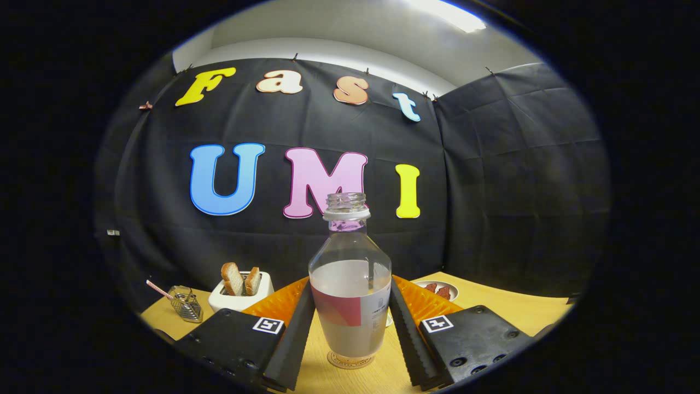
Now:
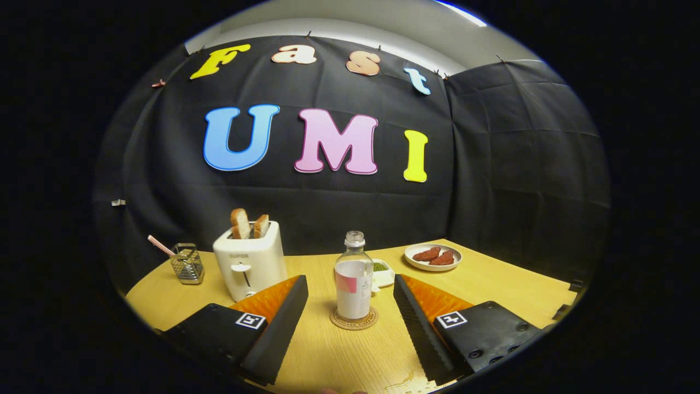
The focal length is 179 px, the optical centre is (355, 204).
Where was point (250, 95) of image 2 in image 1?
[235, 130]
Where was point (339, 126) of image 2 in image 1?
[327, 166]
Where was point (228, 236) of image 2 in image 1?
[221, 290]
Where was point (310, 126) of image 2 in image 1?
[298, 167]
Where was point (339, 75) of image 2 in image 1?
[326, 106]
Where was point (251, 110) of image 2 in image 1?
[236, 149]
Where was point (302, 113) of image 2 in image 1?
[288, 153]
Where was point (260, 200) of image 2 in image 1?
[250, 244]
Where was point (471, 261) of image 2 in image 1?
[468, 294]
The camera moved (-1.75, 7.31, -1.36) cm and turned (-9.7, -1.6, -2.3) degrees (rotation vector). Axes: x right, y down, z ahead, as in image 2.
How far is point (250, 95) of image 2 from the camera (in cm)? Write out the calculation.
Same point in image 1: (235, 130)
Lens distortion: too large to triangulate
Depth by eye ~ 48.7 cm
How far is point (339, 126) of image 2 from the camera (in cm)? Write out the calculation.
Same point in image 1: (327, 166)
Lens distortion: too large to triangulate
Depth by eye ~ 66.1 cm
